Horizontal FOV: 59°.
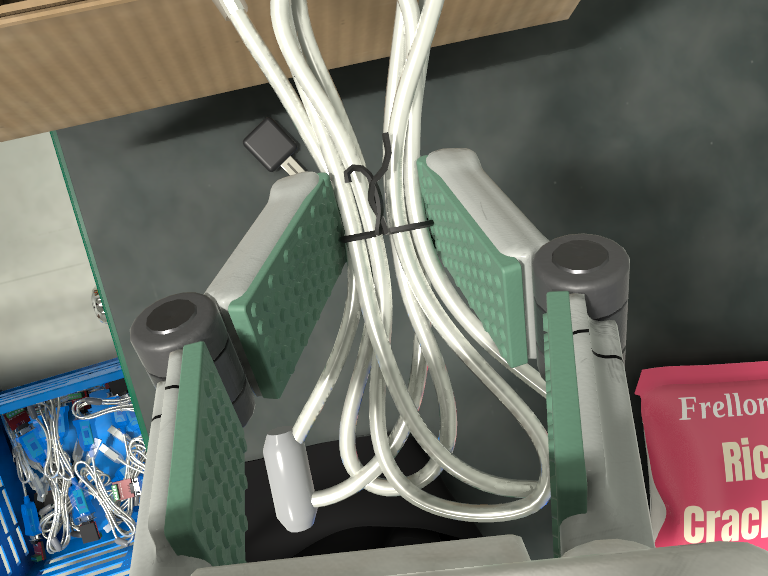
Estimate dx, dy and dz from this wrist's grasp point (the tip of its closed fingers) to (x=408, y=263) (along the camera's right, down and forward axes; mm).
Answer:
(6, 8, 2)

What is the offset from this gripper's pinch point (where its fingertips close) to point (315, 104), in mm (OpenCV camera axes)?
(-15, -28, -2)

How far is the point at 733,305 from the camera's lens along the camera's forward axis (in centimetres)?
43.3

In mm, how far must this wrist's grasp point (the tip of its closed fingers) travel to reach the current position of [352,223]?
7

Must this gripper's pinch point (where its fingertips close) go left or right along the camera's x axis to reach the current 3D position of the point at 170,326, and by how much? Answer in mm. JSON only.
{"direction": "left", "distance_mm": 36}

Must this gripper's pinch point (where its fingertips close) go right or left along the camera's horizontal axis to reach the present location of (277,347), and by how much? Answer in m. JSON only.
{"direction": "left", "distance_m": 0.020}

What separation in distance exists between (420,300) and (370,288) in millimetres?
12

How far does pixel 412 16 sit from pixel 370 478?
11.1cm

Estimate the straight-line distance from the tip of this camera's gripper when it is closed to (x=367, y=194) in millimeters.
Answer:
8

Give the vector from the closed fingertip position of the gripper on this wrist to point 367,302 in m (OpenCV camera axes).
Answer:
(-0.003, 0.017, 0.003)

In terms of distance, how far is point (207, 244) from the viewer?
0.383 metres

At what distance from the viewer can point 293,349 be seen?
0.140 meters

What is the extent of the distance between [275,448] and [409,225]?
0.066 meters

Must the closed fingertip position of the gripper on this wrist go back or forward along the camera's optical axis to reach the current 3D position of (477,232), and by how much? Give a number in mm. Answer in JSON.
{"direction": "back", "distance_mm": 30}

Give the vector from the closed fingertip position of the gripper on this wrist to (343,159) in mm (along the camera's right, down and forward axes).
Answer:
(-9, -16, 0)

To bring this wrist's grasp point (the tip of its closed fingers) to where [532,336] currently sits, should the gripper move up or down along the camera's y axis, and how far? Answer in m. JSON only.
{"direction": "down", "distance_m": 0.023}

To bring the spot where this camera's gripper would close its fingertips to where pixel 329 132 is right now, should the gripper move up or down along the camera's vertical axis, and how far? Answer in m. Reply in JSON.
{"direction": "up", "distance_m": 0.022}

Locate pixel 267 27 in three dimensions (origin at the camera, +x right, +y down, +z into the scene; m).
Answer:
(-0.043, -0.097, 0.254)

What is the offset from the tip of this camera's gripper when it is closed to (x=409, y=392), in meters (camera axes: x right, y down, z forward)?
(0.007, 0.040, 0.012)

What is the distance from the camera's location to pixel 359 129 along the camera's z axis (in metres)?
0.389
